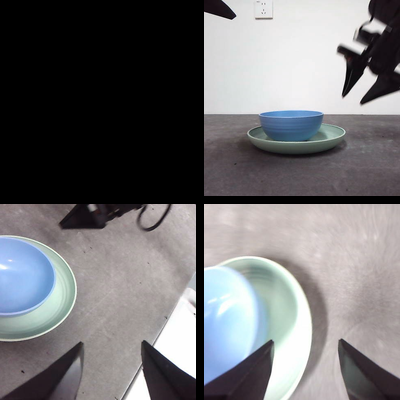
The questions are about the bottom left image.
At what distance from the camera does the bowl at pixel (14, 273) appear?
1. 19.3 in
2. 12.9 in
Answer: 2.
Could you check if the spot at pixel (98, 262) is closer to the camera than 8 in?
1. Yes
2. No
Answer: 2.
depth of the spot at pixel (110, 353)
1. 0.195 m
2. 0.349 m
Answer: 2.
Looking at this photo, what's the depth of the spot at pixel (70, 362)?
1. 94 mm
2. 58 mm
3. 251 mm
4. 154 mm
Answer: 1.
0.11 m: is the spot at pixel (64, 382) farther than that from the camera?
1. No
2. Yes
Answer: 1.
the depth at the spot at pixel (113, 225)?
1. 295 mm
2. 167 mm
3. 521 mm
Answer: 3.
